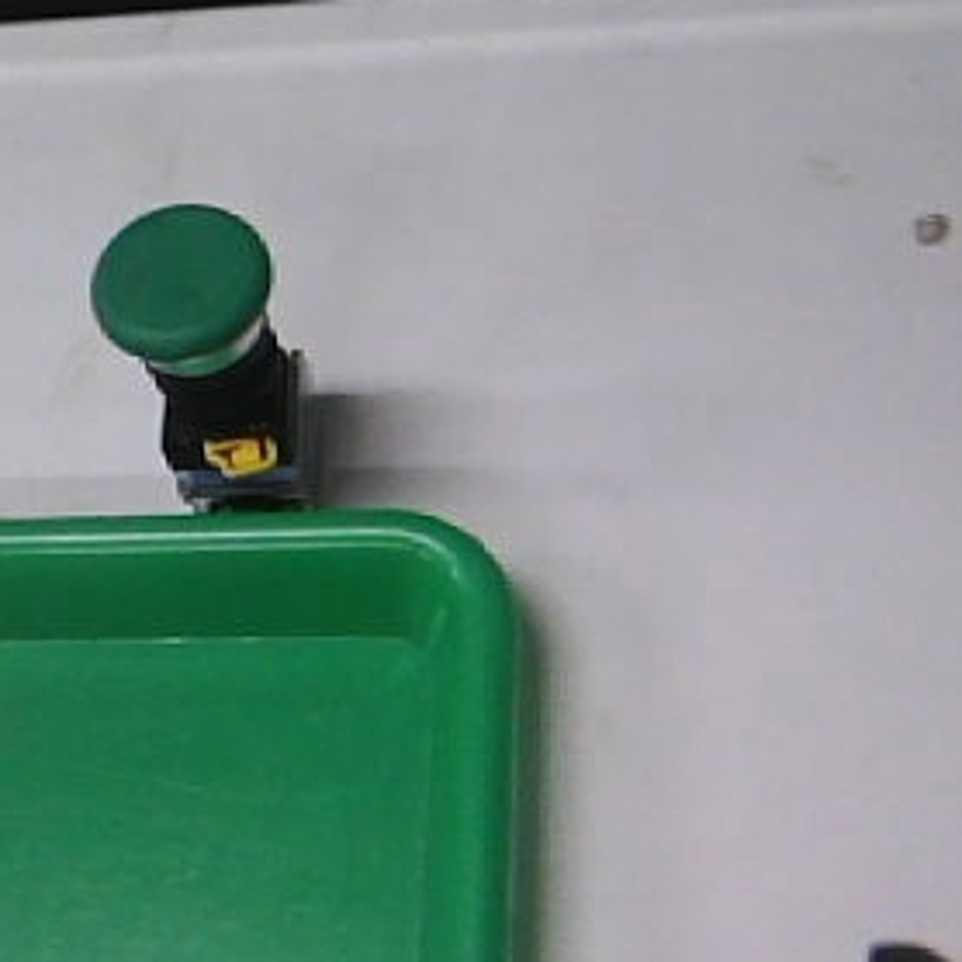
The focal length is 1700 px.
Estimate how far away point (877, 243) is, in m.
0.425
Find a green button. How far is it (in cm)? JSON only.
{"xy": [188, 275], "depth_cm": 35.0}
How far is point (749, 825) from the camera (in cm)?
36.4
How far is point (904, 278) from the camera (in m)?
0.419
